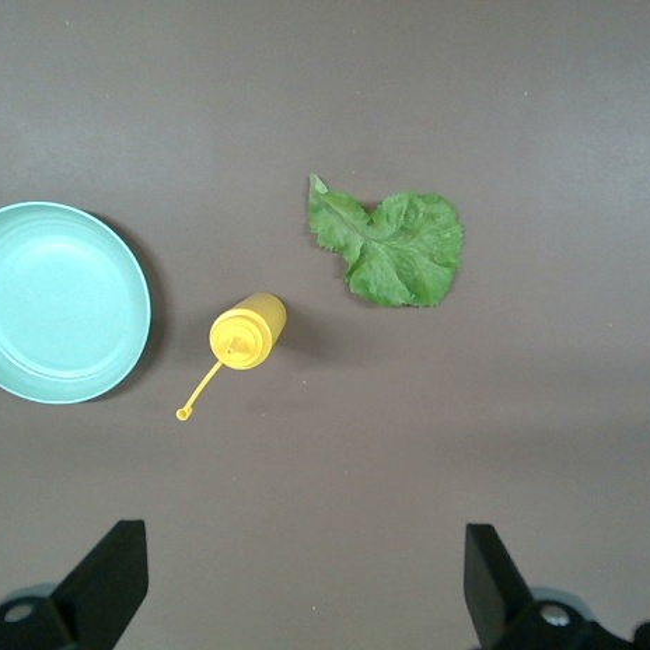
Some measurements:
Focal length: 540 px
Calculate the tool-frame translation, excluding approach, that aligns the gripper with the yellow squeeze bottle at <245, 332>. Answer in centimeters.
Left 6.1 centimeters and up 3.6 centimeters.
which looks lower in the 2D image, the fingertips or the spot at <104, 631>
The spot at <104, 631>.
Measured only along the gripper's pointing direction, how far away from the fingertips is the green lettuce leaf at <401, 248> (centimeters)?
38.1 centimeters.
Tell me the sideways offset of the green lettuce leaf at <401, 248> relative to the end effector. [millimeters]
Right 68 millimeters.
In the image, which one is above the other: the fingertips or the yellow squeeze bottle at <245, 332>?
The yellow squeeze bottle at <245, 332>.
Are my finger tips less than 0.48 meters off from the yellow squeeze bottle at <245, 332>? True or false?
True.
